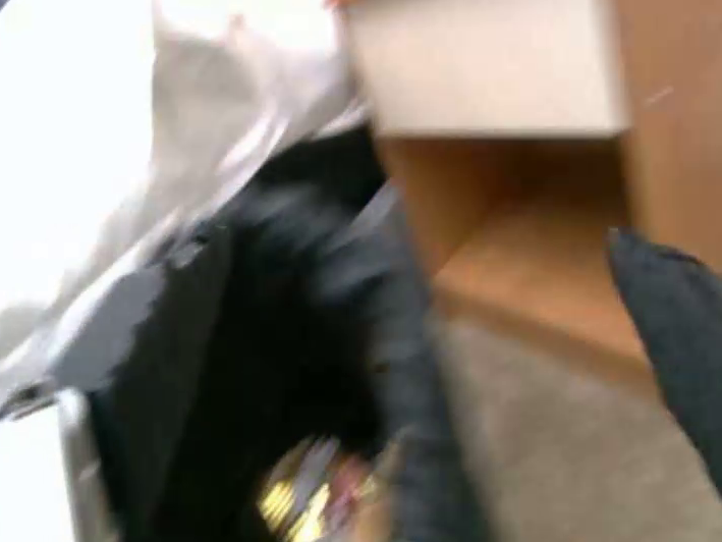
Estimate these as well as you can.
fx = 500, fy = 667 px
> How far does point 380,163 lie from the point of view of this shot?
(A) 2.366 meters (B) 1.403 meters (C) 0.832 meters (D) 3.988 meters
C
> Is it the case that point 577,371 is closer to the camera than point 463,152?
(A) No (B) Yes
B
> Is distance camera to point 62,125 smaller than 0.76 meters?
(A) No (B) Yes
B
